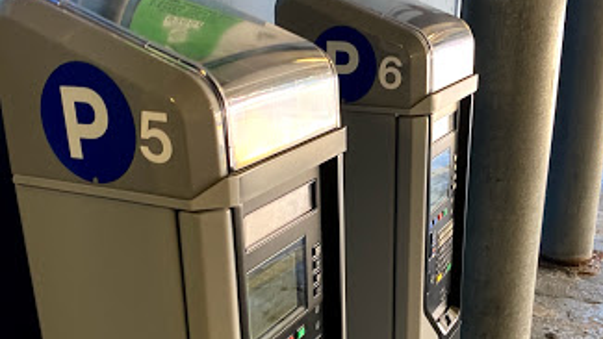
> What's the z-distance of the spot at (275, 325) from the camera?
1.74 meters
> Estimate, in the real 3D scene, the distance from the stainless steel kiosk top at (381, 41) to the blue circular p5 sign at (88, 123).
0.72 meters
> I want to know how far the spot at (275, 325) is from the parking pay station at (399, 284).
0.53 meters
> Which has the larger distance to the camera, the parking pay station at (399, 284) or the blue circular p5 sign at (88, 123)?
The parking pay station
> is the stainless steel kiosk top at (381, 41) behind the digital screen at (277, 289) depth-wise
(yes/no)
Yes
